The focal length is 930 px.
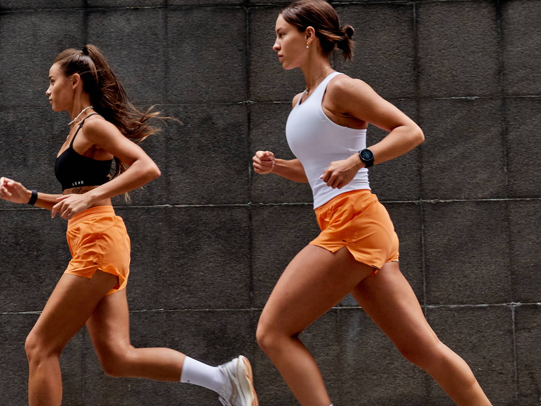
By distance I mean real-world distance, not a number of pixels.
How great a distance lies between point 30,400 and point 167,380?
0.70 meters

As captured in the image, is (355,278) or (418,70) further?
(418,70)

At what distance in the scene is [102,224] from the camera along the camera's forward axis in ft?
14.0

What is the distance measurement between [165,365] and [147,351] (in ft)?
0.47

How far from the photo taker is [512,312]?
22.8 feet

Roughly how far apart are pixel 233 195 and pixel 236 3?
1.53 meters

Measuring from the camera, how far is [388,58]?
286 inches

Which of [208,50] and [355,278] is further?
[208,50]

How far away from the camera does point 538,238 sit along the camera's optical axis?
7.05 meters

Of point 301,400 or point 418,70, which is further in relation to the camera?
point 418,70

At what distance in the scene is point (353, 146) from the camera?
388 centimetres

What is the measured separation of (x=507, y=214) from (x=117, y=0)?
135 inches

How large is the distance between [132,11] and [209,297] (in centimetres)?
233

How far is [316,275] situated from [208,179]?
3385 millimetres

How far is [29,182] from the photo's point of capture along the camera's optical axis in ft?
23.1

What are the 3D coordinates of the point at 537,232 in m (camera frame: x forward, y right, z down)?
(7.05, 1.97, 0.22)

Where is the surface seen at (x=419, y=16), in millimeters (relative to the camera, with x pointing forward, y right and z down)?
(7322, 1143, -1435)

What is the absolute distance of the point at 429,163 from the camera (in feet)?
23.3

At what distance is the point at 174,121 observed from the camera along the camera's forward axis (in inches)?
279

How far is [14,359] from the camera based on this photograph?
22.2ft

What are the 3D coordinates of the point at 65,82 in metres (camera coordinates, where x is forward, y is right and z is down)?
(4.53, -1.01, -0.59)
